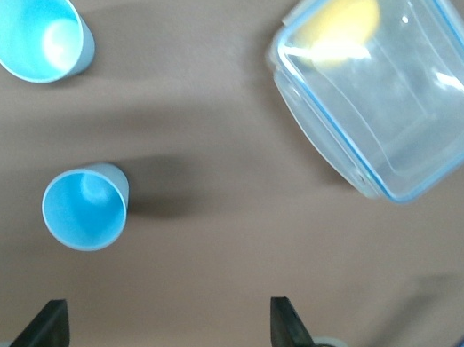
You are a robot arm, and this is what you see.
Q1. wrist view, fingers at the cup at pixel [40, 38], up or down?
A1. Up.

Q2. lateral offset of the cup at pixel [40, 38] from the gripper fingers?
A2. Left by 14.2 cm.

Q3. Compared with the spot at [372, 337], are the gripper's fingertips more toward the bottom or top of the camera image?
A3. Top.

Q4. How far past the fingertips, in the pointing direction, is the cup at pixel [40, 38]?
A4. 20.5 cm.

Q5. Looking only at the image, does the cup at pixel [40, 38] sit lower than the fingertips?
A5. No.

